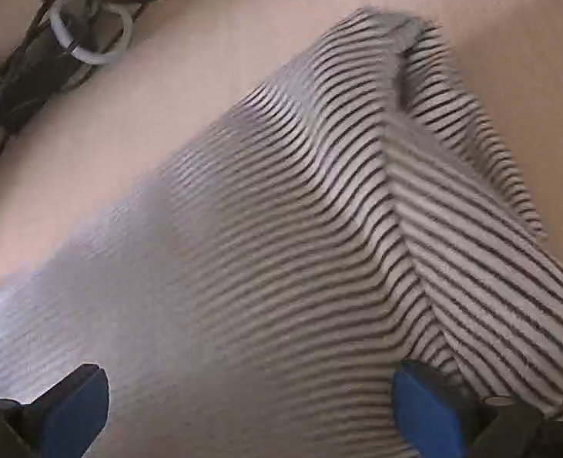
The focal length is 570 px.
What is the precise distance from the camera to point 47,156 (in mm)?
361

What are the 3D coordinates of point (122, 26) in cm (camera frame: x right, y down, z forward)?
(-11.9, -15.4, 40.3)

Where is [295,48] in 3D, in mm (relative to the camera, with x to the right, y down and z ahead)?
(7, -90, 277)

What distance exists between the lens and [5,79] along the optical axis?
418 millimetres

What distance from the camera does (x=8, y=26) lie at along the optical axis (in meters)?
0.41

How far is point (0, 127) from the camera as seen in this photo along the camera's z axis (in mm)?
443

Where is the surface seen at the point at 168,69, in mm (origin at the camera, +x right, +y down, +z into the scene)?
(-68, -97, 334)

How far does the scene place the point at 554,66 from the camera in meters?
0.19

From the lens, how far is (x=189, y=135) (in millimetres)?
285

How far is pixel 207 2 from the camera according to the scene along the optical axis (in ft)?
1.18

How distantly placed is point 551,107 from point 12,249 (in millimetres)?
298

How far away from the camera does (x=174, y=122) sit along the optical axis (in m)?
0.30

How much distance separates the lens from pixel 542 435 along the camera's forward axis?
80 millimetres
